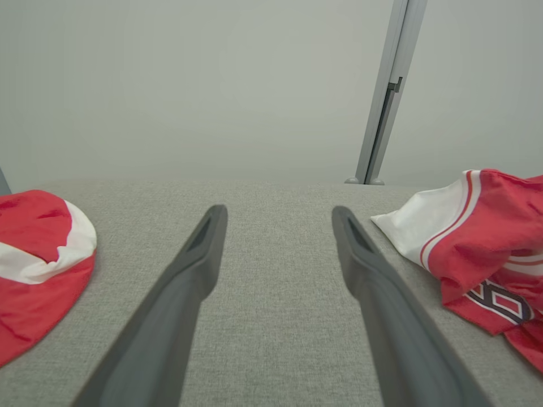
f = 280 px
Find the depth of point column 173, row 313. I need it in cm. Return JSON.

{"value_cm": 6.7}

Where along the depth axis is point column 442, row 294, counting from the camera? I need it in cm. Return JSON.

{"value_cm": 22.2}

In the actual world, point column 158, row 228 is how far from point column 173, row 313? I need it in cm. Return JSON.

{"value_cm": 26.5}

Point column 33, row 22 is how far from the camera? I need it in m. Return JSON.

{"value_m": 0.579}

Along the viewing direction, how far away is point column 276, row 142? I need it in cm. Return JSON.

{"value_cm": 70.1}

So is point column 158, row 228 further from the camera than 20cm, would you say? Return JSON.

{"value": true}

